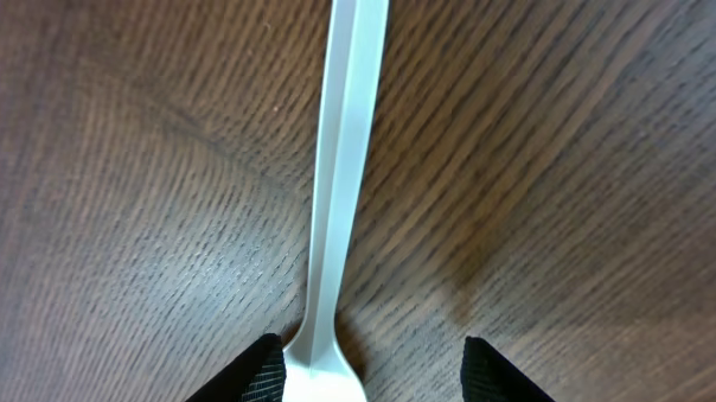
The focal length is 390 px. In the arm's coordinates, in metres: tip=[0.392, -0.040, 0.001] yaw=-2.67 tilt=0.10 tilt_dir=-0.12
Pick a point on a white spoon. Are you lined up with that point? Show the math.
White spoon: at (324, 393)
Spot straight below the gripper: (376, 316)
Gap right in the image ~ -0.015 m
Gap up in the image ~ -0.027 m
Image right, in the arm's axes = (cos(yaw), sin(yaw)) = (cos(-2.67), sin(-2.67)) = (-0.891, -0.454)
Image up, in the arm's axes = (-sin(yaw), cos(yaw)) = (0.454, -0.891)
Move = gap right * image right + gap up * image up = -0.015 * (-0.891, -0.454) + (-0.027) * (0.454, -0.891) = (0.001, 0.031) m
Target = tip + move = (0.392, -0.040) + (0.001, 0.031) = (0.393, -0.009) m
Distance to move = sqrt(0.001**2 + 0.031**2) = 0.031 m
Lined up (within 0.02 m)? 0.031 >= 0.02, so no
